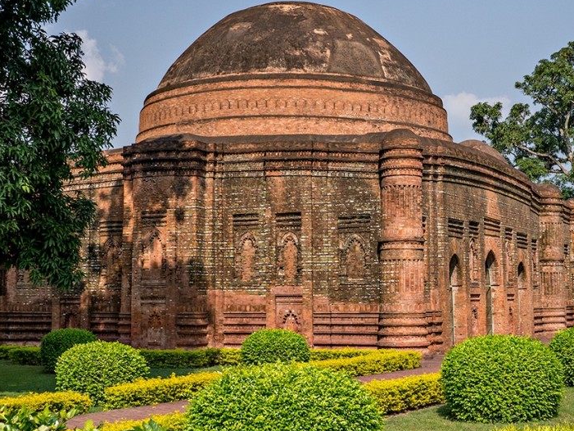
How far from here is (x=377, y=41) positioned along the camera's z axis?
21.7 meters

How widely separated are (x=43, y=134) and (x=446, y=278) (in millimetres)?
9950

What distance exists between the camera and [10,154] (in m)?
9.56

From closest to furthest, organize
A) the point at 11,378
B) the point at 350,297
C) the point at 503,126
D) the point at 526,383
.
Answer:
the point at 526,383
the point at 11,378
the point at 350,297
the point at 503,126

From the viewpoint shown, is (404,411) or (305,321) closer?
(404,411)

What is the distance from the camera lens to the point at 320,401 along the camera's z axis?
6.05 metres

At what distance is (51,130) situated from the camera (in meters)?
9.93

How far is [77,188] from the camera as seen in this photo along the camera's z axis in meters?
18.9

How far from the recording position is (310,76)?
19.3 metres

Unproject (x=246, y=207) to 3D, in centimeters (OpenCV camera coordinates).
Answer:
(-92, -17, 1672)

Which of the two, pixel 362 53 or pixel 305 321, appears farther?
pixel 362 53

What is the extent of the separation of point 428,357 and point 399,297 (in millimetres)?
1470

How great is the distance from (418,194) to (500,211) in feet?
16.4

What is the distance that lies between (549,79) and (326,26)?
53.0ft

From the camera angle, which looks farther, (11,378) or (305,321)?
(305,321)

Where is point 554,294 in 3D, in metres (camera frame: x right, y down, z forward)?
(8.59, 2.53, 24.00)

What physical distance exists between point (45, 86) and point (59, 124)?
0.55m

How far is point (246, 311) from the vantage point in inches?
646

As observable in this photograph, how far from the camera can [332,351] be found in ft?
49.5

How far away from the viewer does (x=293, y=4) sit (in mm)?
21523

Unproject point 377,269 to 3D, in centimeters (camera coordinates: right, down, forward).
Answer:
(193, 115, 1605)

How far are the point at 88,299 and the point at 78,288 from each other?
1.37ft

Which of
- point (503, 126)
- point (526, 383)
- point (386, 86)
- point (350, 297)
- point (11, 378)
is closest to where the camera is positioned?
point (526, 383)
